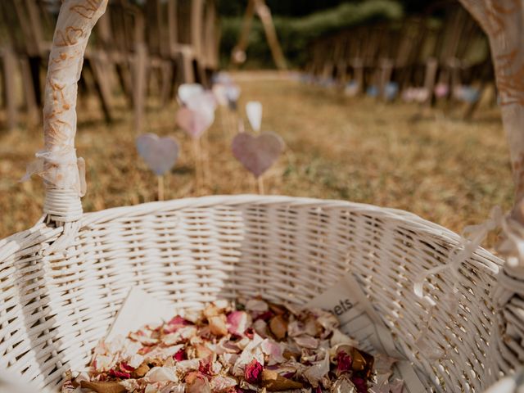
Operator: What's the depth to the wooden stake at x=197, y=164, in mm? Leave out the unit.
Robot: 1664
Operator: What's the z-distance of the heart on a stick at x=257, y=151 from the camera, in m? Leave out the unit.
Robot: 1.324
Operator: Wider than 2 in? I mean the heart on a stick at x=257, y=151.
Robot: Yes.
